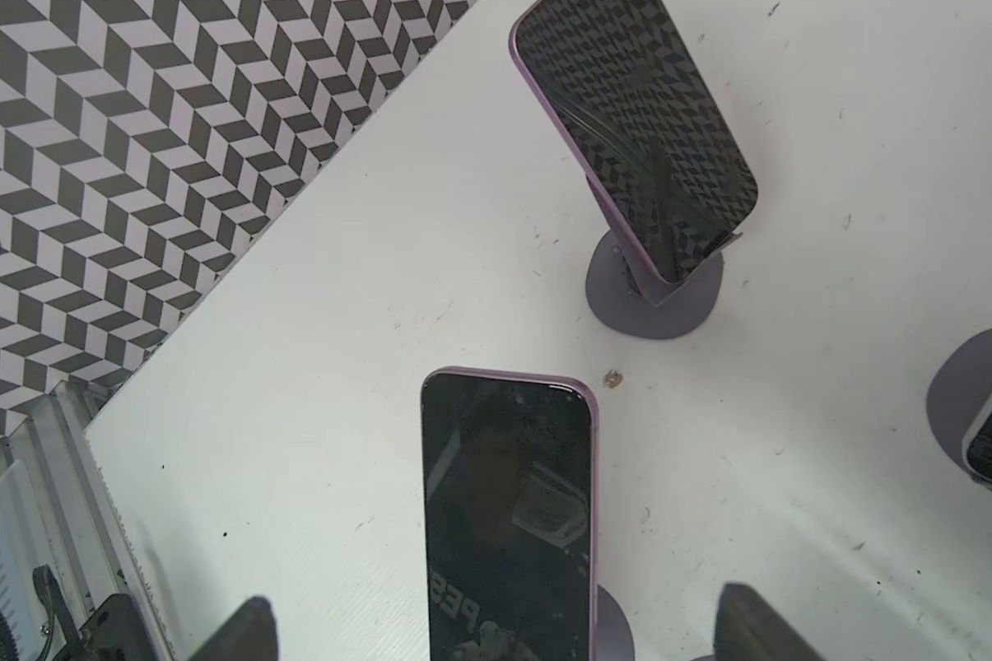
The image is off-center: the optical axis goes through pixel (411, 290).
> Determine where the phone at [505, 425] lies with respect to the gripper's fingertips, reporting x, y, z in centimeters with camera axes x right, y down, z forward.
(1.9, -1.0, 11.7)
